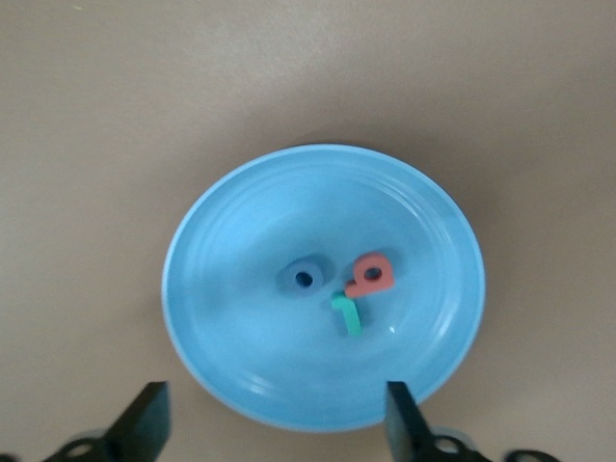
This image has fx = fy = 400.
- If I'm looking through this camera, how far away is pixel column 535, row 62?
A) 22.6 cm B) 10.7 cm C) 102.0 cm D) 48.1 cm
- A
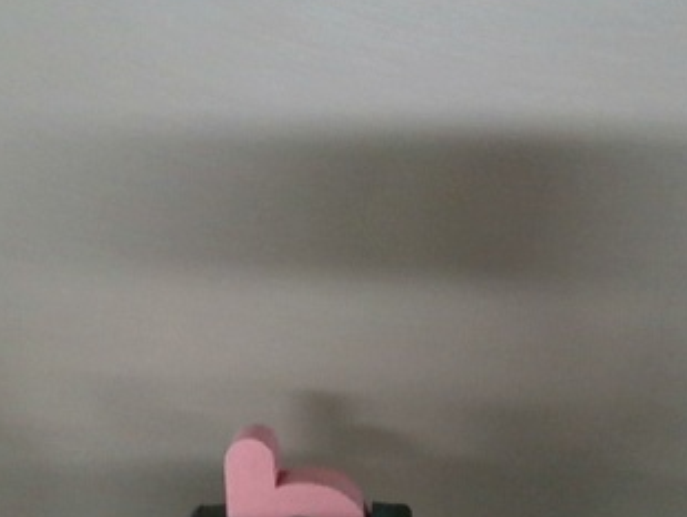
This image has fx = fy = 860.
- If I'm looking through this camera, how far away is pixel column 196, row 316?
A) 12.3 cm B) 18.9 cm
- B
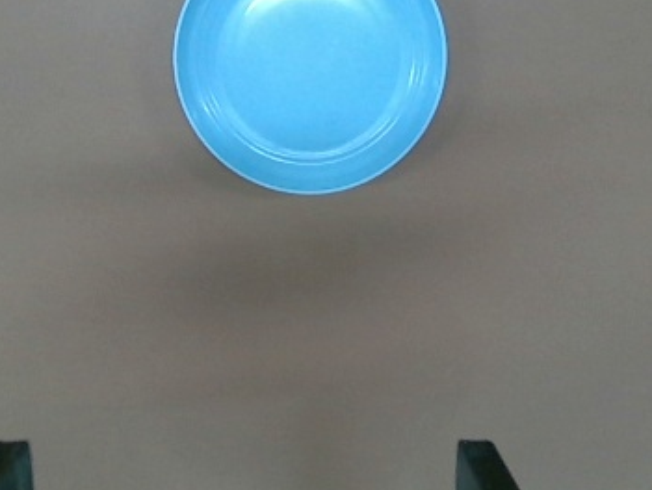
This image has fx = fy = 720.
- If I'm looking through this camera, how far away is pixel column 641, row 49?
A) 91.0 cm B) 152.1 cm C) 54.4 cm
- C
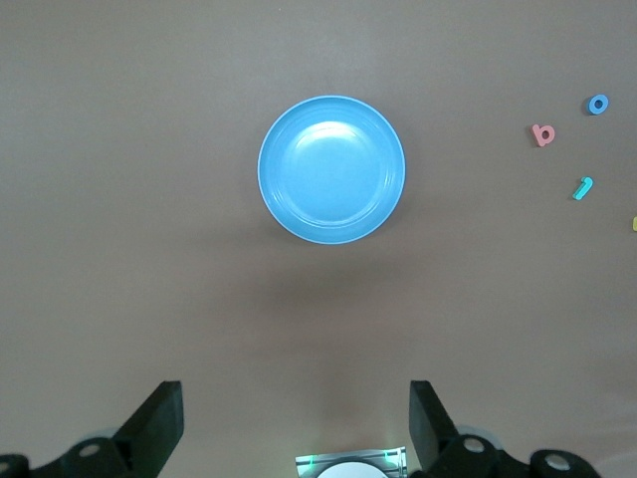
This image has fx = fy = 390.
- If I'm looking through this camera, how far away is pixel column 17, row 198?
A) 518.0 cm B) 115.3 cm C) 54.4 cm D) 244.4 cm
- C
